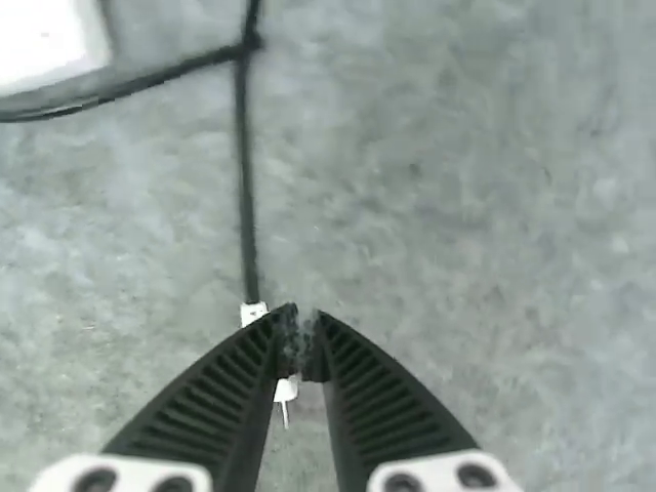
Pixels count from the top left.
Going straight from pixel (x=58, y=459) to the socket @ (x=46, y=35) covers 17 cm.
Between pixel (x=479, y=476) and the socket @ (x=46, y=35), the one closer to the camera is pixel (x=479, y=476).
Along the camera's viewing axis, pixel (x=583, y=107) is 16 cm out.
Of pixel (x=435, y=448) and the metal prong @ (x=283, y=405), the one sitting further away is the metal prong @ (x=283, y=405).
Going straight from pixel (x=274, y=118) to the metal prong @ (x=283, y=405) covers 11 cm.
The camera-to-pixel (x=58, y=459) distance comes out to 20 cm.
